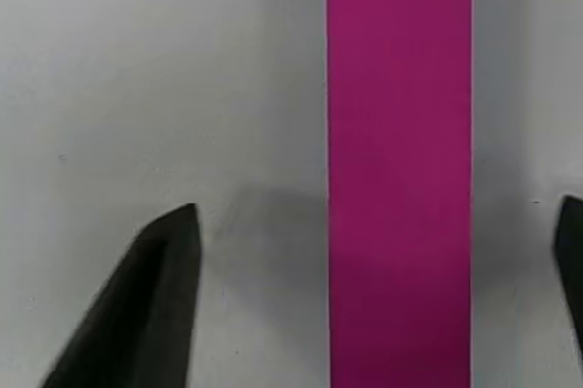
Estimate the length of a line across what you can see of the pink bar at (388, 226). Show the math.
Physical size ~ 2.1 cm
Endpoints: (329, 226), (470, 226)
Size in the image = 470 - 329 = 141 px
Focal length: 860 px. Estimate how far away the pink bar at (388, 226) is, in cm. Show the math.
Distance = focal length * physical size / size in the image = 860 * 2.1 / 141 = 12.8 cm
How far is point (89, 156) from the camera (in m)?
0.130
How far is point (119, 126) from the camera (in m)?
0.130
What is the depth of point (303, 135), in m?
0.129
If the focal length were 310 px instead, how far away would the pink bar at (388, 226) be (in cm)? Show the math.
Distance = focal length * physical size / size in the image = 310 * 2.1 / 141 = 4.6 cm
